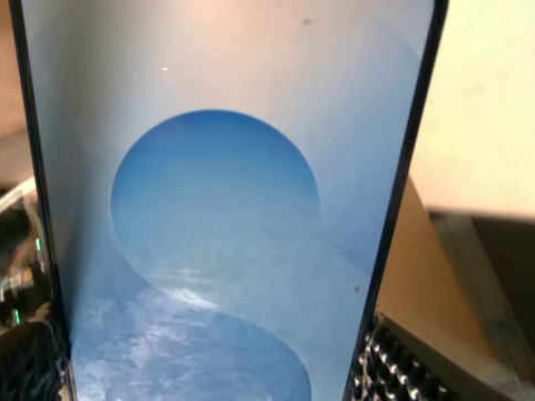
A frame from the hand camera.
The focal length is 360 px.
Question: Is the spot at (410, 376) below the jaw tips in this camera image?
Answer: Yes.

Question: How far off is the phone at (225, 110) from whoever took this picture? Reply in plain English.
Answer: Around 72 mm.

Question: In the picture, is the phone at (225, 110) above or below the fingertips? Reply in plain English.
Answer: In the picture, the phone at (225, 110) is above the fingertips.

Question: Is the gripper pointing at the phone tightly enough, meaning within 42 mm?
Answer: no

